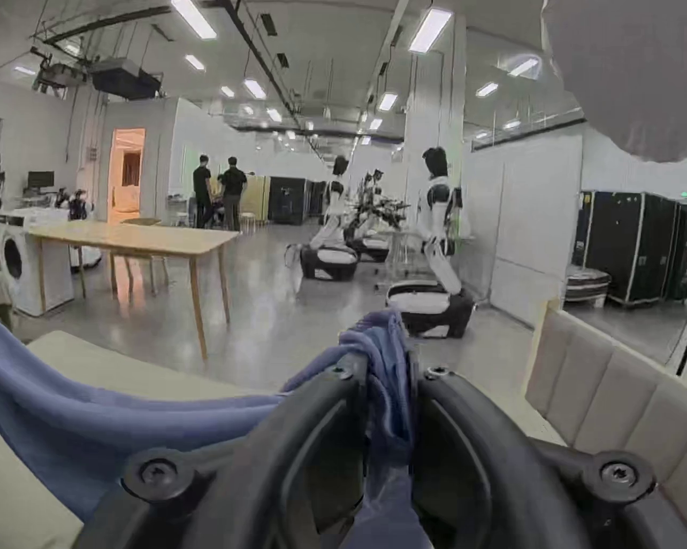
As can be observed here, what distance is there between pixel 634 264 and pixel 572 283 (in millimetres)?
850

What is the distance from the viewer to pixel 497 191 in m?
2.754

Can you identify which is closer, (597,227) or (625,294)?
(625,294)

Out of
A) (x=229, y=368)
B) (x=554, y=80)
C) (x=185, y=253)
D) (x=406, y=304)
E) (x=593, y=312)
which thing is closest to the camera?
(x=185, y=253)

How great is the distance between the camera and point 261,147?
7263 millimetres

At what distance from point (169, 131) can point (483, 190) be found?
6.377m

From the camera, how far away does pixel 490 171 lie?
285.4cm

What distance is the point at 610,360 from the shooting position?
0.533 metres

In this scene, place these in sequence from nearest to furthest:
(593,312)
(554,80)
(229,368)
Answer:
(229,368), (593,312), (554,80)

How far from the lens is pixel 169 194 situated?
234.58 inches

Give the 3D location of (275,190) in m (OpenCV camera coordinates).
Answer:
(-1.767, -2.099, 7.449)

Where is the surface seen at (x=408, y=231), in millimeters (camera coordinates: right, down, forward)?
(462, -306, 2112)

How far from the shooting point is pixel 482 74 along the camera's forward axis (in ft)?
18.517

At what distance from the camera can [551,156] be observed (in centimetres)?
198.0

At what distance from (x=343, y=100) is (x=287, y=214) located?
3514mm

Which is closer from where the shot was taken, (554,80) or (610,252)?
(610,252)

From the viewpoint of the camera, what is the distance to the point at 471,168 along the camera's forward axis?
3.224 m

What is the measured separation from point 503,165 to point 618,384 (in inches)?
107.04

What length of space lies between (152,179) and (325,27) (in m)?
5.139

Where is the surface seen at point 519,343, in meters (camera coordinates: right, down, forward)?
(1.390, 0.608, 2.154)

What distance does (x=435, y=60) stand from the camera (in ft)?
15.208

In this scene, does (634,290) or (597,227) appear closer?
(634,290)

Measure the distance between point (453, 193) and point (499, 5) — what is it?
4669 mm
